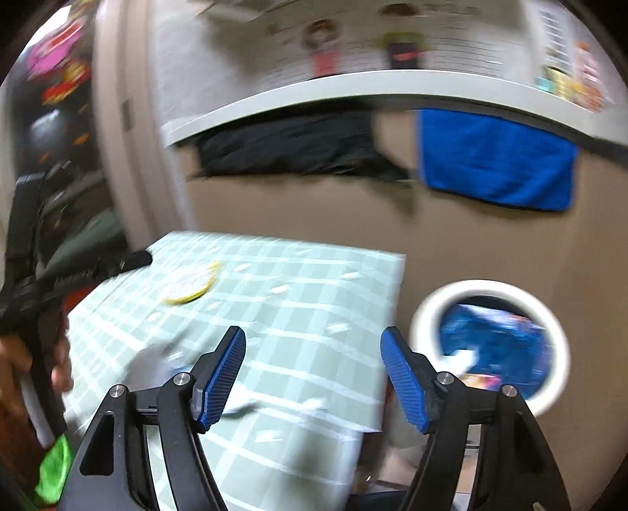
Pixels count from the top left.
blue towel pixel = (495, 161)
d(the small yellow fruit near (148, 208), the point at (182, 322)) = small yellow fruit not found
the white bin near (491, 346) to the point at (234, 291) straight line = 42 centimetres
